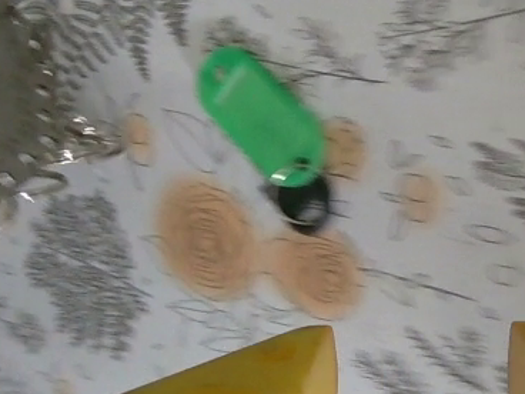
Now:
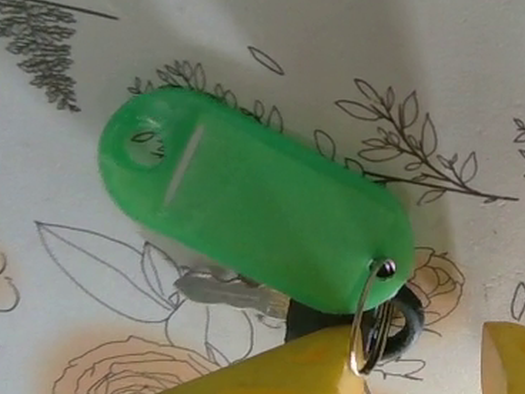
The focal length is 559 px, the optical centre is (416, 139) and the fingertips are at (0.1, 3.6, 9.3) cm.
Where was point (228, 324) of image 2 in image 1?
[245, 176]
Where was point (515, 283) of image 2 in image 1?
[392, 140]
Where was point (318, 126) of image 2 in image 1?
[284, 44]
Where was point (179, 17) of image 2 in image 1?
out of view
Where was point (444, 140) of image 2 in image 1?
[345, 47]
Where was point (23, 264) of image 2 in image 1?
[157, 136]
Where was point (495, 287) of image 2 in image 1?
[381, 144]
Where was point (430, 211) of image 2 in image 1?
[340, 92]
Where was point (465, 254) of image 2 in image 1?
[362, 121]
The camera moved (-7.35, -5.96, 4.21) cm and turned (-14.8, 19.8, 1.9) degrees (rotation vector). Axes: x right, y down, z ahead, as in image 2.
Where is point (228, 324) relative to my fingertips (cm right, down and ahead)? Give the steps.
Match in image 1: (245, 176)
Lens distortion: small
Without the rotation = (245, 176) rotated by (14.8, -19.8, -1.9) degrees = (-10, 32)
Disparity in y = 32 - 324 = -292 px
Pixels from centre = 32 - 139 = -107 px
Depth = (focal length * move down - pixels from centre * move ahead) / disparity = (559 * (-5.96) - (-107) * 4.21) / (-292) = (-3331.64 - (-450.47)) / (-292) = -2881.17 / (-292) = 9.9 cm
Right of the camera = (x - centre x) * depth / focal length = (228 - 416) * 9.9 / 559 = -3.3 cm
Down from the camera = (y - centre y) * depth / focal length = (324 - 139) * 9.9 / 559 = 3.3 cm
From the fingertips = (right, down, depth) - fingertips = (-3.3, 3.3, 9.9) - (0.1, 3.6, 9.3) = (-3.4, -0.3, 0.6) cm
Between the fingers? maybe
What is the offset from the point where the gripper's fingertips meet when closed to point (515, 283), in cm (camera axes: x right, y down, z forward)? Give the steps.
Match in image 1: (392, 140)
Lens distortion: small
Without the rotation = (392, 140) rotated by (14.8, -19.8, -1.9) degrees = (179, -11)
Disparity in x = 179 - 515 = -336 px
Pixels from centre = 179 - 416 = -237 px
Depth = (focal length * move right - pixels from centre * move ahead) / disparity = (559 * (-7.35) - (-237) * 4.21) / (-336) = (-4108.65 - (-997.77)) / (-336) = -3110.88 / (-336) = 9.3 cm
Right of the camera = (x - centre x) * depth / focal length = (515 - 416) * 9.3 / 559 = 1.6 cm
Down from the camera = (y - centre y) * depth / focal length = (283 - 139) * 9.3 / 559 = 2.4 cm
From the fingertips = (right, down, depth) - fingertips = (1.6, 2.4, 9.3) - (0.1, 3.6, 9.3) = (1.5, -1.2, 0.0) cm
Between the fingers? maybe
